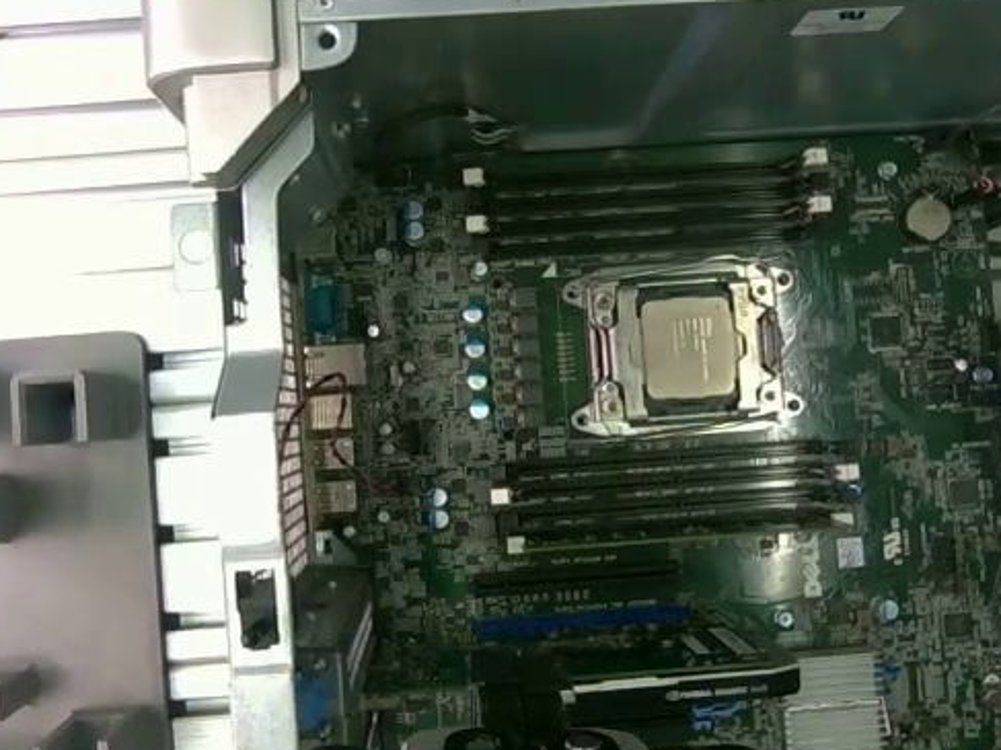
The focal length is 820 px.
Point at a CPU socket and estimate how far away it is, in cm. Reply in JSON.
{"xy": [685, 342], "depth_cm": 35.3}
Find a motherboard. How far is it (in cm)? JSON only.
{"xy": [648, 418], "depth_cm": 35.4}
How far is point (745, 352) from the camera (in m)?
0.355
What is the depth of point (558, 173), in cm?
36.0
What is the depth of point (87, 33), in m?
0.379
